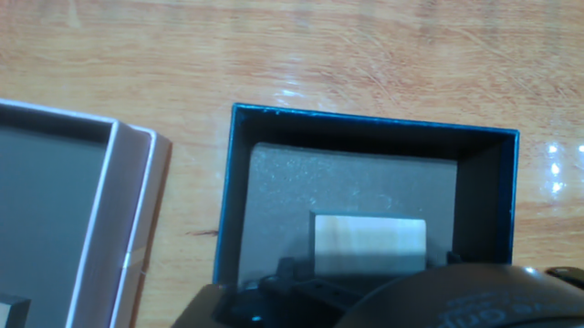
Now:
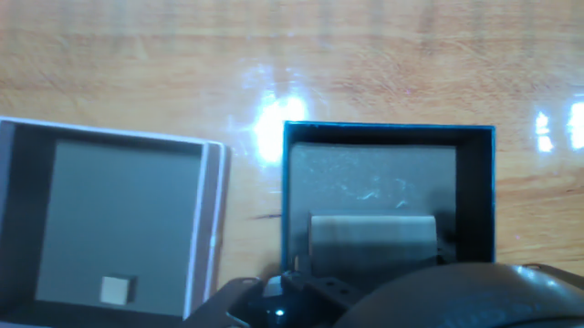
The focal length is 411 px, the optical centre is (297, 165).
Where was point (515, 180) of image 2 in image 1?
[530, 206]
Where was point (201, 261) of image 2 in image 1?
[102, 285]
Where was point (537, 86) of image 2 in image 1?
[562, 89]
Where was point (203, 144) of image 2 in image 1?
[111, 123]
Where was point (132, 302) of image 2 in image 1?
out of view
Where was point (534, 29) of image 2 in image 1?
[559, 21]
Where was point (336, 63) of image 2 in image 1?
[313, 46]
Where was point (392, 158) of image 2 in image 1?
[377, 168]
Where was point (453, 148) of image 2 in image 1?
[454, 163]
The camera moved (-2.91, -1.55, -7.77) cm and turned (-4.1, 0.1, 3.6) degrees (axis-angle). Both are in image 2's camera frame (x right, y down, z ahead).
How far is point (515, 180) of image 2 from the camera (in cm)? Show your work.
Same point in image 1: (530, 206)
Lens distortion: small
Without the rotation = (530, 206) rotated by (4.1, -0.1, -3.6) degrees = (529, 162)
Parallax in y = 162 − 180 = -18 px
Pixels from centre = 162 − 165 = -3 px
Depth = (focal length × move down − pixels from centre × move ahead) ÷ parallax = (411 × (-1.55) − (-3) × (-7.77)) ÷ (-18) = (-637.05 − 23.31) ÷ (-18) = -660.36 ÷ (-18) = 36.7 cm
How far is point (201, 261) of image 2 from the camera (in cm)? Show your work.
Same point in image 1: (102, 285)
Lens distortion: small
Without the rotation = (102, 285) rotated by (4.1, -0.1, -3.6) degrees = (112, 265)
Parallax in x = 112 − 201 = -89 px
Pixels from centre = 112 − 297 = -185 px
Depth = (focal length × move right − pixels from centre × move ahead) ÷ parallax = (411 × (-2.91) − (-185) × (-7.77)) ÷ (-89) = (-1196.01 − 1437.45) ÷ (-89) = -2633.46 ÷ (-89) = 29.6 cm
